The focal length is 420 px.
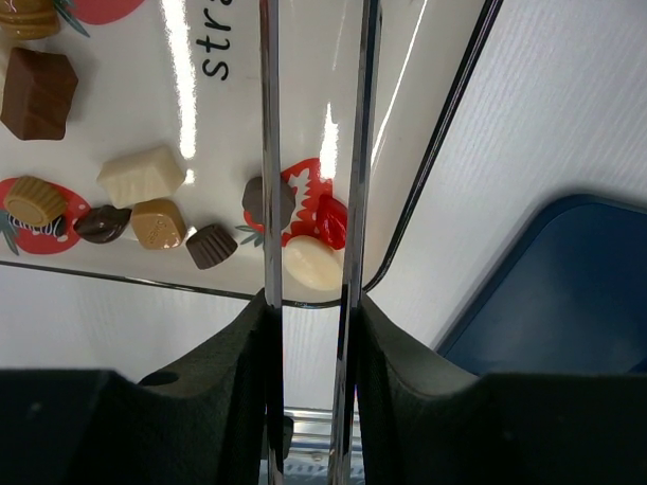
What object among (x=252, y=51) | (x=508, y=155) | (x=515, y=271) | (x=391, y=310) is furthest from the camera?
(x=391, y=310)

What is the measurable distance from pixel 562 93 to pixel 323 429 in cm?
33.0

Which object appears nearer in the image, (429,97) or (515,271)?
(429,97)

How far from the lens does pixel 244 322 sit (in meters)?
0.108

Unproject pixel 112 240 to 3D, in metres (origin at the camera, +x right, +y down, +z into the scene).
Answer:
(-0.119, -0.001, 0.233)

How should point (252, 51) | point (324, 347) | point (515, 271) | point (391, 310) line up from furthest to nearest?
point (324, 347) > point (391, 310) > point (515, 271) > point (252, 51)

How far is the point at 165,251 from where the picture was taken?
0.780 ft

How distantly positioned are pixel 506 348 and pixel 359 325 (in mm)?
245

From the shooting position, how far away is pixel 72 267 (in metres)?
0.235

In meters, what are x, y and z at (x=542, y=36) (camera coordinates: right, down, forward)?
(0.092, -0.087, 0.175)

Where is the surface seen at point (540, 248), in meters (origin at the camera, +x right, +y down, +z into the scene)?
(0.129, 0.004, 0.246)

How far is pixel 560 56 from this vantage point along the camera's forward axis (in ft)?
0.591

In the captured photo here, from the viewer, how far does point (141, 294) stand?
270 millimetres

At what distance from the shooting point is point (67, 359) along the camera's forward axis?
1.030 feet

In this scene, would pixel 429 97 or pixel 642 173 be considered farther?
pixel 642 173

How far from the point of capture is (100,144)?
0.200m

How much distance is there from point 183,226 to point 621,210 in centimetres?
24.2

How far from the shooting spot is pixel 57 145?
0.200 m

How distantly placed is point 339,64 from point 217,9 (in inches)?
2.10

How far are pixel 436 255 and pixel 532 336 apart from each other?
11.5 cm

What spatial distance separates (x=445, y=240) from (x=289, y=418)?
0.752 ft

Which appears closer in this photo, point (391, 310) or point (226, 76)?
point (226, 76)

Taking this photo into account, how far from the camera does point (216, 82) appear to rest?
0.600ft
